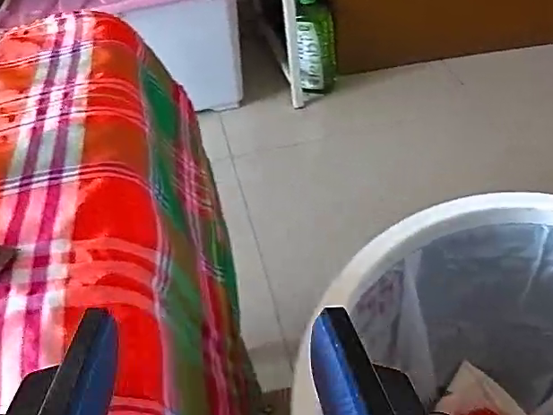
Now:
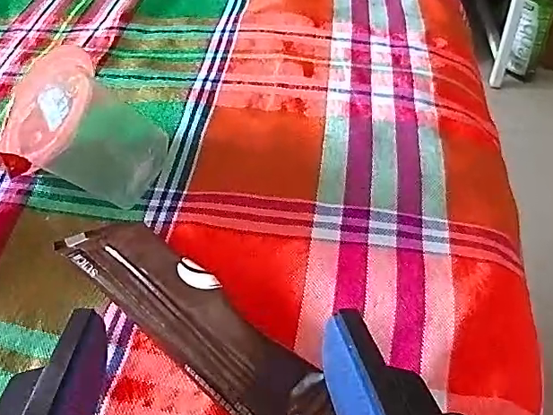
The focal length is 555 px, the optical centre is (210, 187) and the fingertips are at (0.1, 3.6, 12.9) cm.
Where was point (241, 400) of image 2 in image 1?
out of view
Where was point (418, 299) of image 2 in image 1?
[55, 204]
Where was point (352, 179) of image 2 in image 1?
[27, 163]
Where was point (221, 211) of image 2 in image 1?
out of view
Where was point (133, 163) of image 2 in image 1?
out of view
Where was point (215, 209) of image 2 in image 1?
out of view
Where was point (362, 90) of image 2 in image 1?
[41, 119]
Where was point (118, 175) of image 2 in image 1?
out of view
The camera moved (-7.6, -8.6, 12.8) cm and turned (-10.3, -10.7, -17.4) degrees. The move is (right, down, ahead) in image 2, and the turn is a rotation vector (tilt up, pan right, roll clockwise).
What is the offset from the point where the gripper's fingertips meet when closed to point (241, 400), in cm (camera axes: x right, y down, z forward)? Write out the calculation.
Same point in image 1: out of view, so can't triangulate
Estimated depth ≈ 12.0 cm
Right of the camera ≈ 0.7 cm
Down from the camera ≈ 4.9 cm
Offset = (right, down, depth) - fingertips = (0.7, 4.9, 12.0) - (0.1, 3.6, 12.9) = (0.6, 1.3, -0.9) cm
Between the fingers? yes
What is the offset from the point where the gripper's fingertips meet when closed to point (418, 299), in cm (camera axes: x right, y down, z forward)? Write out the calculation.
Same point in image 1: (55, 204)
Lens distortion: too large to triangulate
Estimated depth ≈ 14.2 cm
Right of the camera ≈ 5.7 cm
Down from the camera ≈ 3.1 cm
Offset = (right, down, depth) - fingertips = (5.7, 3.1, 14.2) - (0.1, 3.6, 12.9) = (5.6, -0.5, 1.3) cm
Between the fingers? no
